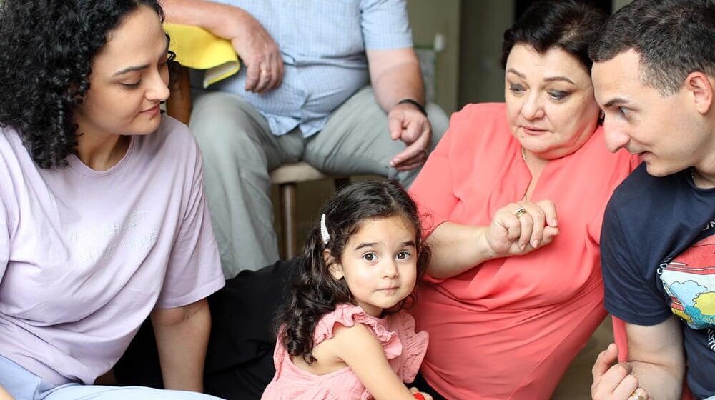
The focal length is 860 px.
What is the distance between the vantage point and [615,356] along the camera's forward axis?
1.48m

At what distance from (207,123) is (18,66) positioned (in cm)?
86

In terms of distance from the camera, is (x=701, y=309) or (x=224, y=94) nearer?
(x=701, y=309)

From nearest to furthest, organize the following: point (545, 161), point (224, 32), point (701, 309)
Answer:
1. point (701, 309)
2. point (545, 161)
3. point (224, 32)

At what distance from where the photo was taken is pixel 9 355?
1.50 m

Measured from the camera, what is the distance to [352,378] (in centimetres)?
156

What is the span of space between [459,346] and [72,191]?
806mm

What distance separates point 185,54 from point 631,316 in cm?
130

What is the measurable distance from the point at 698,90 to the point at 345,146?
4.23ft

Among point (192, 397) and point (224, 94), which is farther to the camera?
point (224, 94)

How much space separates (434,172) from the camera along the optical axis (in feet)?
5.86

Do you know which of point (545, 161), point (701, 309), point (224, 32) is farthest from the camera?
point (224, 32)

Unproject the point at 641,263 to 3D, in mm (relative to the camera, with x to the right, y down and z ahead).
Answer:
(480, 107, 1452)

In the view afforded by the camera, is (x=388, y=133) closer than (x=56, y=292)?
No

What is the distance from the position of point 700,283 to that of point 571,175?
0.34 m

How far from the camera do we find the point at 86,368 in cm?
159

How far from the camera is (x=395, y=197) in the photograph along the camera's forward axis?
160 cm

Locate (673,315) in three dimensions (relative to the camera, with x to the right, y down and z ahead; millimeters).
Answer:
(554, 203, 1512)

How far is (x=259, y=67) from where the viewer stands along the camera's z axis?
2305 millimetres

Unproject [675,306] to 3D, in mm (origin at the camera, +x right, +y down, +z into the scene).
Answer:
(531, 179, 1438)

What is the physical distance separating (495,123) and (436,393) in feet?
1.91

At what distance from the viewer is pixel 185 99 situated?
2293mm

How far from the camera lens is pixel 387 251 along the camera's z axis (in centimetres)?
154
